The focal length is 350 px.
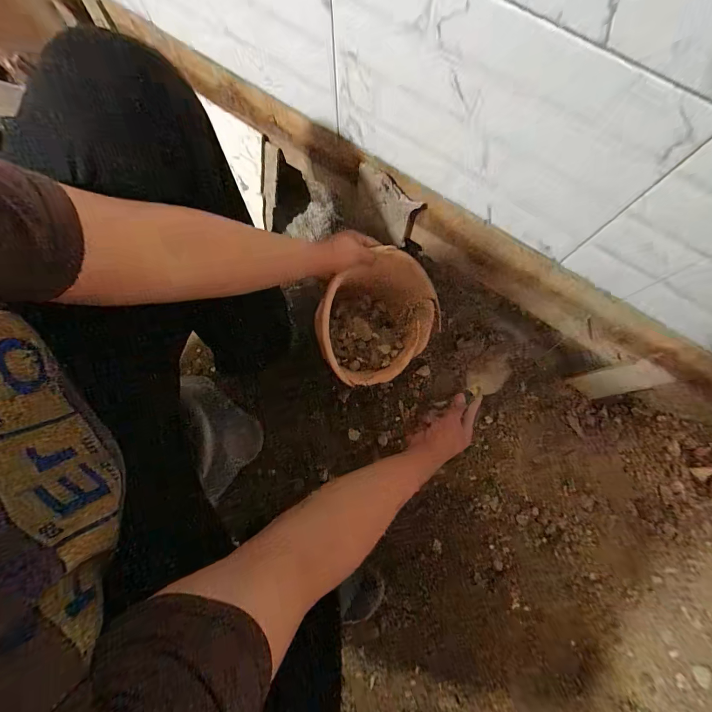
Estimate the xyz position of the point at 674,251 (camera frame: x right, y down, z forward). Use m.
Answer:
(0.365, -0.119, 0.400)

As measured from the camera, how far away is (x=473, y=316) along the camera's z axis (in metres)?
0.802

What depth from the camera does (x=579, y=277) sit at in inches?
20.52

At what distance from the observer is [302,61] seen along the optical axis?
489 mm

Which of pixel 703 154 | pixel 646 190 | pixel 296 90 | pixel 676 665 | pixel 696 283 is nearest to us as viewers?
pixel 703 154

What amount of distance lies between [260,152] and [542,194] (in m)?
0.561

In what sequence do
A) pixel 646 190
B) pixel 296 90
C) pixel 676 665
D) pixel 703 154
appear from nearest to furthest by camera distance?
pixel 703 154 < pixel 646 190 < pixel 296 90 < pixel 676 665

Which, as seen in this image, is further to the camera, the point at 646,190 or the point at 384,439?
the point at 384,439

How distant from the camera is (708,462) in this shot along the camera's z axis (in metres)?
0.713

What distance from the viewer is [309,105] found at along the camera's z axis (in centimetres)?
54.6

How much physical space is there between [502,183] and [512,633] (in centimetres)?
78.2

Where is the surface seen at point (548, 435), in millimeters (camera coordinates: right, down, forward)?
(417, 173, 757)

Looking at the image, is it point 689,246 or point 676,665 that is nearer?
point 689,246

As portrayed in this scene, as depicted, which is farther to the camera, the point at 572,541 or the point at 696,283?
the point at 572,541

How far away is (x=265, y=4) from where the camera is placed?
45.4cm

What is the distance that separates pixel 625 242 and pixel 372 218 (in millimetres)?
396

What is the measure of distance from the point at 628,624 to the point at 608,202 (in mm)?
789

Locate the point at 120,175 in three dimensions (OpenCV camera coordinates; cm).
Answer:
(-30.5, -23.4, 45.3)

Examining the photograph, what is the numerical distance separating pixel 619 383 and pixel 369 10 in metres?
0.706

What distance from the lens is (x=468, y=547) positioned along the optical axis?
2.322ft

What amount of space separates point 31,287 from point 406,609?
754 mm

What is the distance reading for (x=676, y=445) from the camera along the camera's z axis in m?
0.729

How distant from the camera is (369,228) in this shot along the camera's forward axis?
0.689 m
